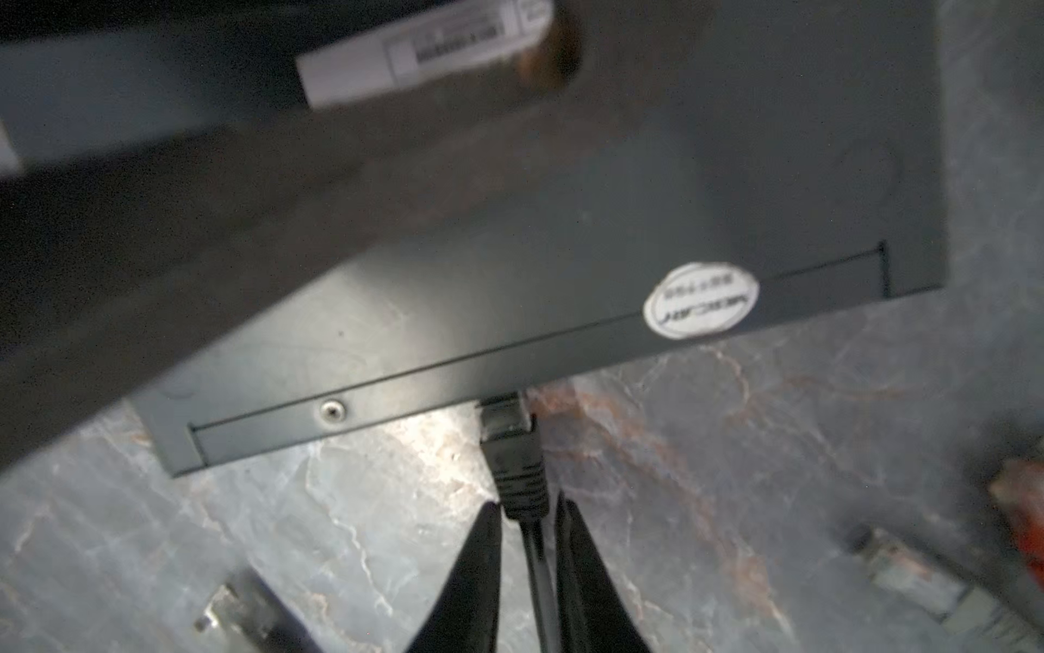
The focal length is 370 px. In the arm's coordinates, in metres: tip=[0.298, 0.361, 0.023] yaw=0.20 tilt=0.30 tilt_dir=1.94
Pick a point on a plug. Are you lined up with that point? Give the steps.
Plug: pixel (510, 447)
Spot straight below the gripper: (525, 496)
Gap right in the image ~ -0.002 m
Gap up in the image ~ 0.025 m
Image right, in the arm's axes = (cos(yaw), sin(yaw)) = (cos(0.20), sin(0.20)) = (0.980, 0.199)
Image up, in the arm's axes = (-sin(yaw), cos(yaw)) = (-0.199, 0.980)
Move = gap right * image right + gap up * image up = -0.002 * (0.980, 0.199) + 0.025 * (-0.199, 0.980) = (-0.007, 0.024) m
Target = tip + move = (0.298, 0.361) + (-0.007, 0.024) = (0.291, 0.385) m
Length of the move = sqrt((-0.007)**2 + 0.024**2) = 0.025 m
Lined up (within 0.02 m)? 0.025 >= 0.02, so no
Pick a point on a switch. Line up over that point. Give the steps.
Switch: pixel (622, 197)
Spot straight below the gripper: (525, 496)
Gap right in the image ~ 0.019 m
Gap up in the image ~ 0.074 m
Image right, in the arm's axes = (cos(yaw), sin(yaw)) = (cos(0.20), sin(0.20)) = (0.980, 0.199)
Image up, in the arm's axes = (-sin(yaw), cos(yaw)) = (-0.199, 0.980)
Move = gap right * image right + gap up * image up = 0.019 * (0.980, 0.199) + 0.074 * (-0.199, 0.980) = (0.004, 0.076) m
Target = tip + move = (0.298, 0.361) + (0.004, 0.076) = (0.302, 0.437) m
Length of the move = sqrt(0.004**2 + 0.076**2) = 0.076 m
Lined up before the move (within 0.02 m)? 0.076 >= 0.02, so no
